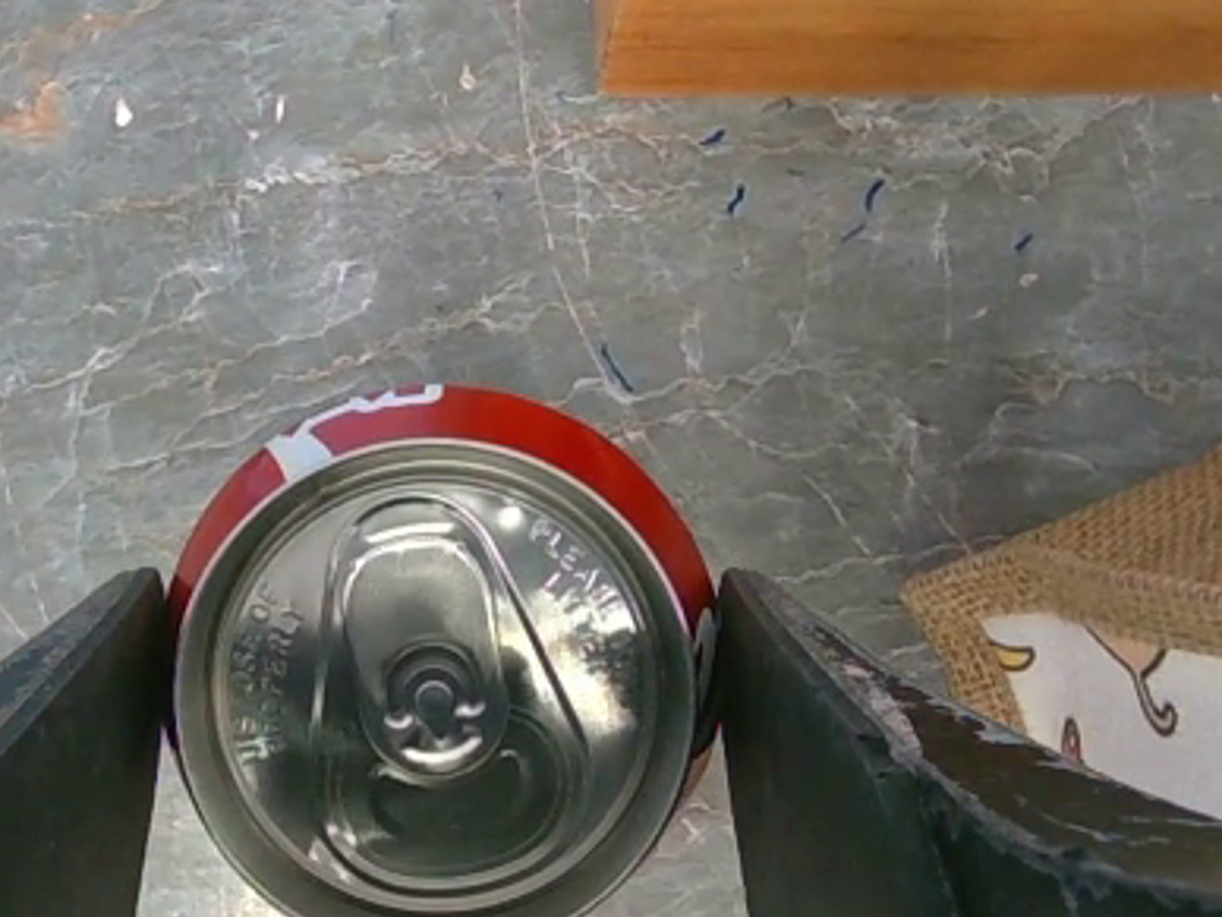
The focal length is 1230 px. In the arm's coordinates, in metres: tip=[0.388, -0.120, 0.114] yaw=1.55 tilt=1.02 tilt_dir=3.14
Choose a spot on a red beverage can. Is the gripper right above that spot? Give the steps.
Red beverage can: pixel (439, 710)
Where the gripper would land: (443, 600)
Gap right in the picture ≈ 0.000 m
Gap up in the picture ≈ -0.012 m
Picture right, in the arm's axes = (cos(yaw), sin(yaw)) = (cos(1.55), sin(1.55)) = (0.021, 1.000)
Picture up, in the arm's axes = (-sin(yaw), cos(yaw)) = (-1.000, 0.021)
Move = gap right × picture right + gap up × picture up = 0.000 × (0.021, 1.000) + (-0.012) × (-1.000, 0.021) = (0.012, 0.000) m
New position = tip + move = (0.388, -0.120) + (0.012, 0.000) = (0.400, -0.120) m
Length of the move = √(0.012² + 0.000²) = 0.012 m
Lined up (within 0.02 m)? 0.012 < 0.02, so yes
